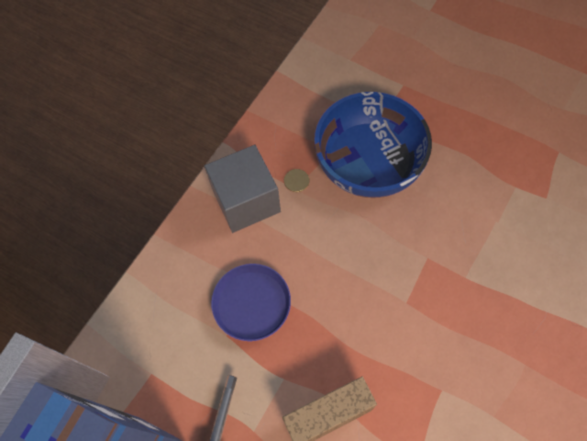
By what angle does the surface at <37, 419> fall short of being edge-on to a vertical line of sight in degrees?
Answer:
90°
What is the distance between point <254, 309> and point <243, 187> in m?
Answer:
0.105 m
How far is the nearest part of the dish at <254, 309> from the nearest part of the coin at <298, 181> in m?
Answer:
0.083 m
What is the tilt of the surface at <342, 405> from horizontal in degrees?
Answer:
0°
